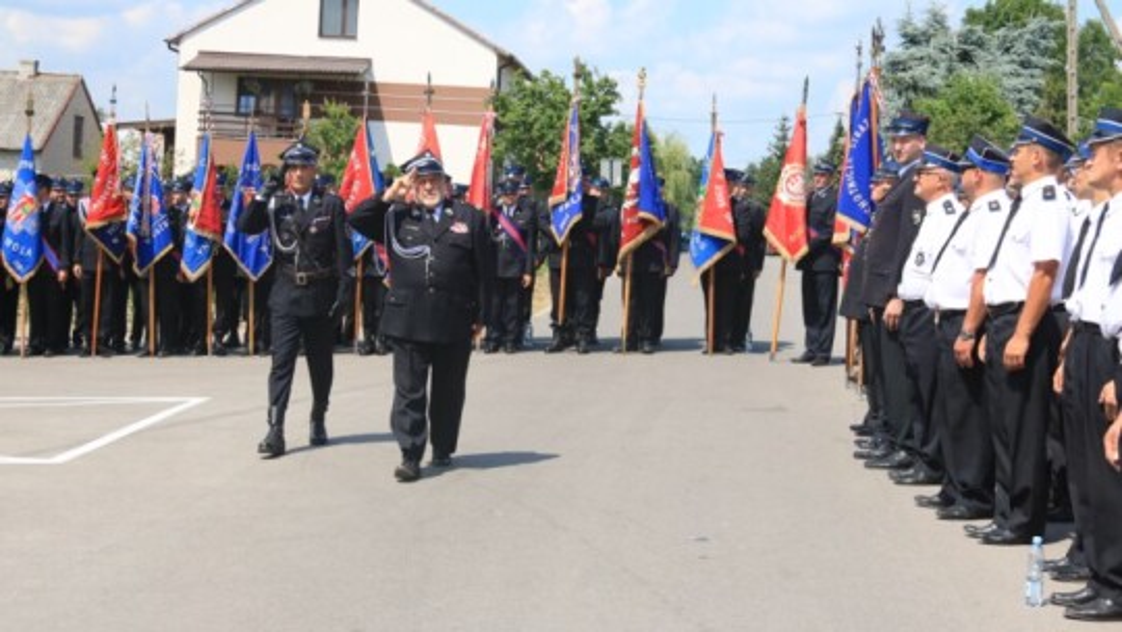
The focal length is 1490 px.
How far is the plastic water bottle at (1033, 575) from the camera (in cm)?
666.0
